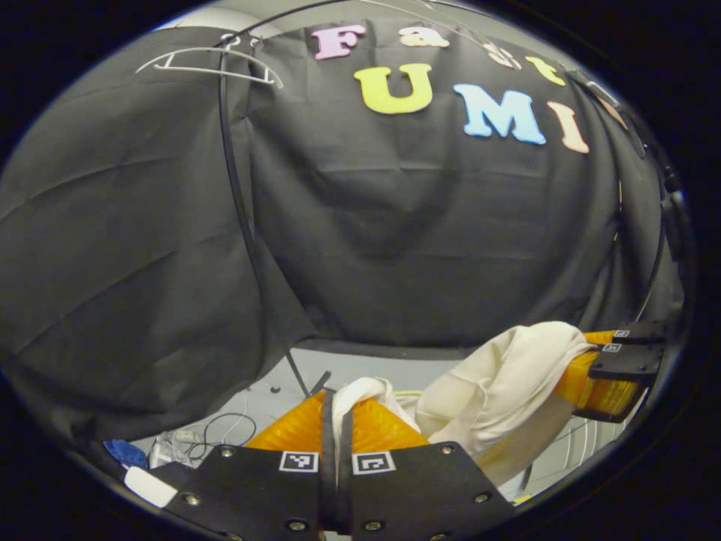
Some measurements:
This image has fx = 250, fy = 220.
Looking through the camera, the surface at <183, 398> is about 649 millimetres away.
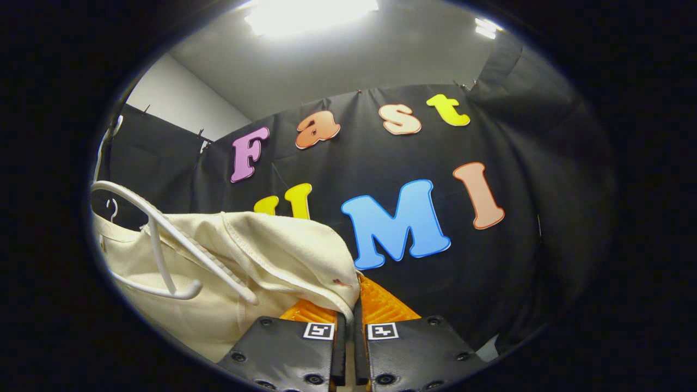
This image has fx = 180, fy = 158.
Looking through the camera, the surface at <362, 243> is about 585 millimetres away.
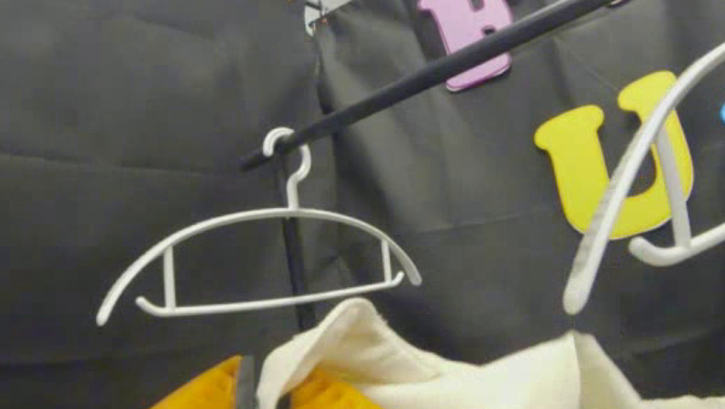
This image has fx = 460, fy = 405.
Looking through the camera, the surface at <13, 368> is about 527 millimetres away.
